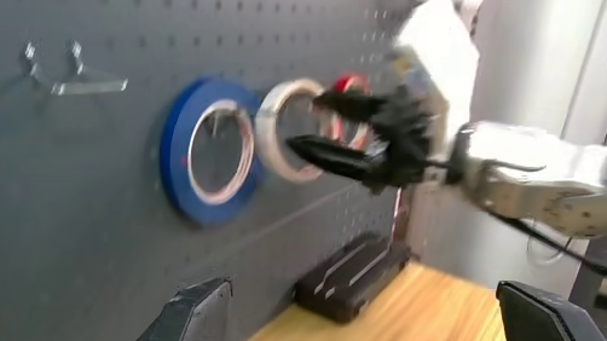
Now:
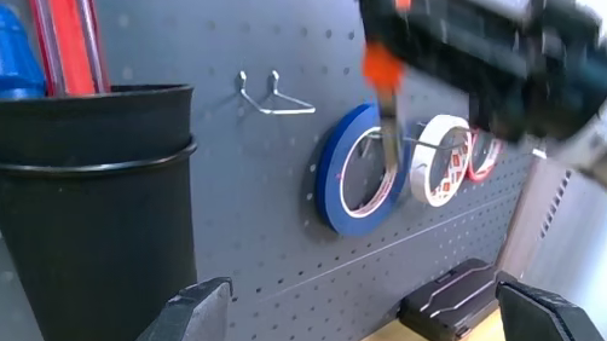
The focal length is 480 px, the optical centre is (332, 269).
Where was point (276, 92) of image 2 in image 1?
[81, 70]
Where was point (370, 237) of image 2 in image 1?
[237, 222]
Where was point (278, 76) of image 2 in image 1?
[79, 50]
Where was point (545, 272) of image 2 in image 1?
[445, 237]
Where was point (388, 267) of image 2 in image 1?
[272, 252]
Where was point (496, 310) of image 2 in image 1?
[394, 279]
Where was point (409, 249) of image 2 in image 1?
[292, 231]
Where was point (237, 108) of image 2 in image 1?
[33, 91]
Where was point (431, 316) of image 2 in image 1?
[326, 295]
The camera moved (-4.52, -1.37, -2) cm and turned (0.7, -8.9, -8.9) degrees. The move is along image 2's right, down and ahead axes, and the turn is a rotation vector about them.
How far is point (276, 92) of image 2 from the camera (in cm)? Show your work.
In image 1: (81, 70)
Lens distortion: small
With the camera's turn undone = (81, 70) rotated by (-0.7, 8.9, 8.9) degrees = (200, 60)
Parallax in x = 200 − 276 = -76 px
Pixels from centre = 200 − 332 = -132 px
Depth = (focal length × move right − pixels from centre × move ahead) / parallax = (480 × (-4.52) − (-132) × (-2)) / (-76) = (-2169.6 − 264) / (-76) = -2433.6 / (-76) = 32.0 cm
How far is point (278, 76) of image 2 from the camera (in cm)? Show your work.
In image 1: (79, 50)
Lens distortion: small
With the camera's turn undone = (79, 50) rotated by (-0.7, 8.9, 8.9) degrees = (202, 41)
Parallax in x = 202 − 278 = -76 px
Pixels from centre = 202 − 332 = -130 px
Depth = (focal length × move right − pixels from centre × move ahead) / parallax = (480 × (-4.52) − (-130) × (-2)) / (-76) = (-2169.6 − 260) / (-76) = -2429.6 / (-76) = 32.0 cm
